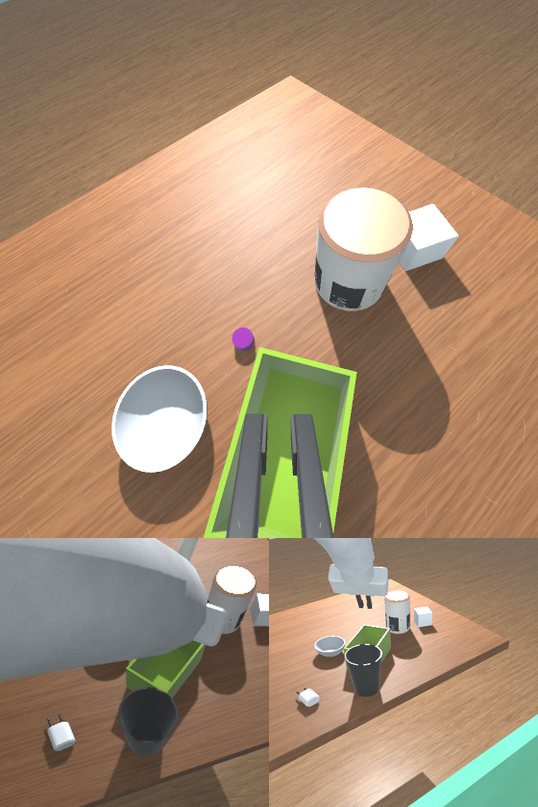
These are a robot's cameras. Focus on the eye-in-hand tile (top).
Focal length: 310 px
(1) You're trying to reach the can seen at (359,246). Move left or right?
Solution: The answer is right.
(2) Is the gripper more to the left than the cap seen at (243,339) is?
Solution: No
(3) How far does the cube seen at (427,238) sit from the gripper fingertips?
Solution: Something like 24.5 centimeters.
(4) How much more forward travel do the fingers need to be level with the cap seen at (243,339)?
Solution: 15.8 centimeters in the pointing direction.
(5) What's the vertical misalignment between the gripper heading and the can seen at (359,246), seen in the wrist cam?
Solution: It's 7.5 centimeters up.
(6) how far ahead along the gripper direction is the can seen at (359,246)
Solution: It's 10.3 centimeters.
